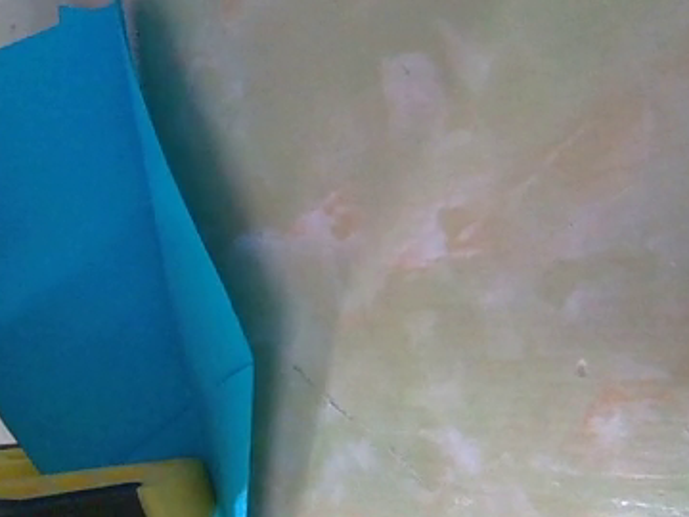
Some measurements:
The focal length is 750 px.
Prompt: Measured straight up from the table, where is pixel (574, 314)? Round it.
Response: It's 0.00 m up.

